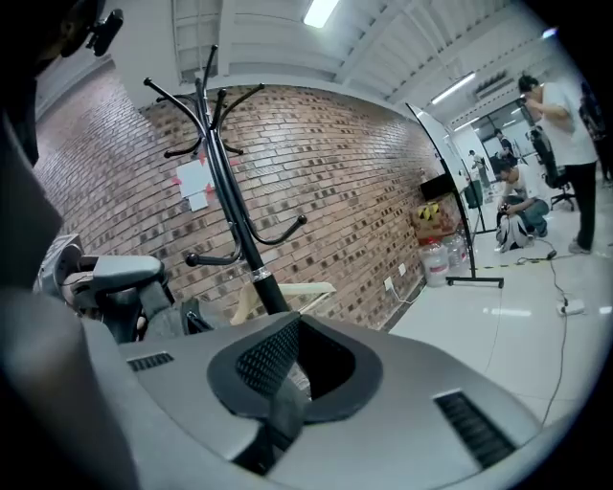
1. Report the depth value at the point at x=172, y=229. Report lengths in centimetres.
56.7 cm
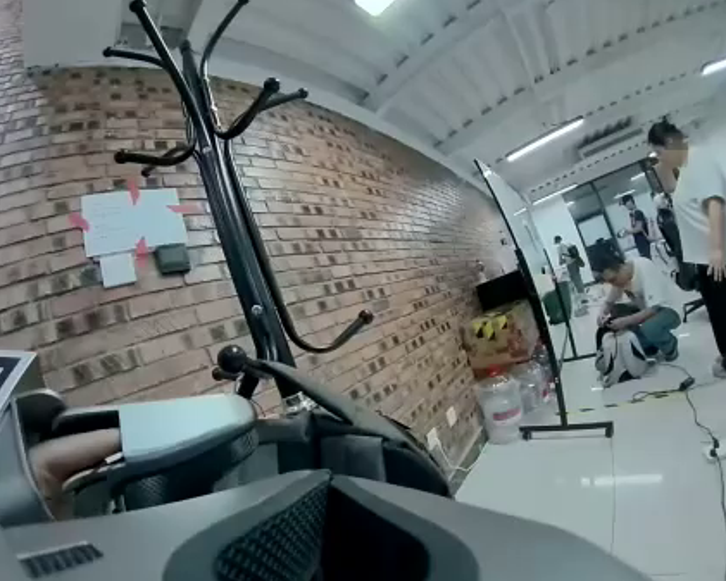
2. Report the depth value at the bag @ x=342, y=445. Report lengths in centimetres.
18.0 cm
